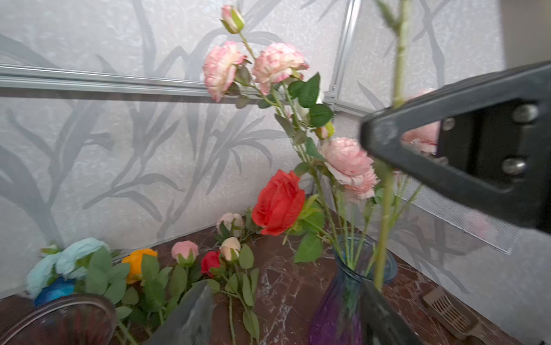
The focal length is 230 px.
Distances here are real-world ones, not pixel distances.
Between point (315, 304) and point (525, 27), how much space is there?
1.829ft

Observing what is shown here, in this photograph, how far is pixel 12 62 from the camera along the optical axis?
382mm

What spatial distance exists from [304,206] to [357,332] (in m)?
0.246

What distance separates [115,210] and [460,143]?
2.175 feet

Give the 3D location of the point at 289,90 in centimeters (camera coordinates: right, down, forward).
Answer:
(2.1, -11.3, 33.4)

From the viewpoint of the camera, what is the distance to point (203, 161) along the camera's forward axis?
66.0 cm

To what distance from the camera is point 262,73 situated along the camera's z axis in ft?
0.990

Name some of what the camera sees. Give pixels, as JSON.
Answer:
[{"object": "purple glass vase", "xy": [339, 316]}]

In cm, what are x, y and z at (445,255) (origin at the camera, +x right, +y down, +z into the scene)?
(49.5, 22.3, 65.8)

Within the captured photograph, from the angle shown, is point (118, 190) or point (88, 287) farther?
point (118, 190)

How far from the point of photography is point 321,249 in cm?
32.3

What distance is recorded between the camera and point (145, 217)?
2.029ft

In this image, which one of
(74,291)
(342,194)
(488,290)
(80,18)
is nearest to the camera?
(342,194)

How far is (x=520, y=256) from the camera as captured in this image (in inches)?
21.00

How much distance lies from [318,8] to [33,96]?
0.709 meters

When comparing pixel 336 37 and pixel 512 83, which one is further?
pixel 336 37

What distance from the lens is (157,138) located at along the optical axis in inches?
22.14

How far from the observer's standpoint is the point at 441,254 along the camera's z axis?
2.185 feet
